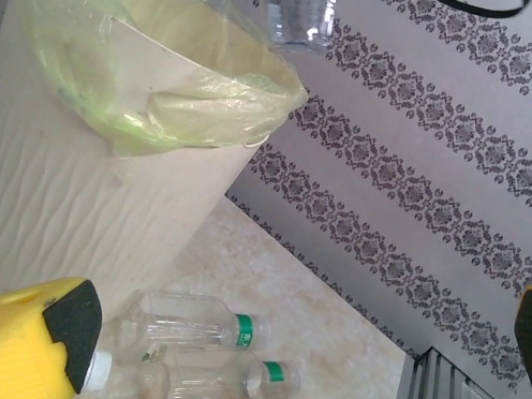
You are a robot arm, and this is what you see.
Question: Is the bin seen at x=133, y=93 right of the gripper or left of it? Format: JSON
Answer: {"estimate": "left"}

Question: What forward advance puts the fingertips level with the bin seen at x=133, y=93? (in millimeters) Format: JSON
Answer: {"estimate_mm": 202}

